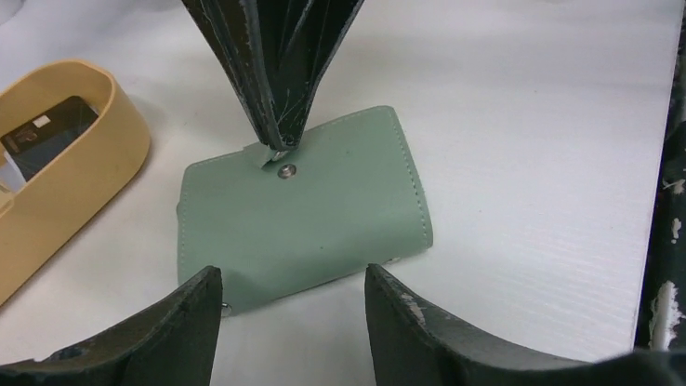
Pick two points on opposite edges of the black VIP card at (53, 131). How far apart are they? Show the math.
Physical size ≈ 5.4 cm
Endpoints: (13, 159), (90, 107)
Size in pixels = √((90 − 13)² + (159 − 107)²) = 93 px
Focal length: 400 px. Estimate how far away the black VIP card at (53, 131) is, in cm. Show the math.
Distance = focal length × physical size / size in pixels = 400 × 5.4 / 93 = 23.2 cm
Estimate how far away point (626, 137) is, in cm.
16.7
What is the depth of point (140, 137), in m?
0.231
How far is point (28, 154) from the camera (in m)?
0.233
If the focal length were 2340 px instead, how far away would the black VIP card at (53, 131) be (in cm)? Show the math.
Distance = focal length × physical size / size in pixels = 2340 × 5.4 / 93 = 135.9 cm
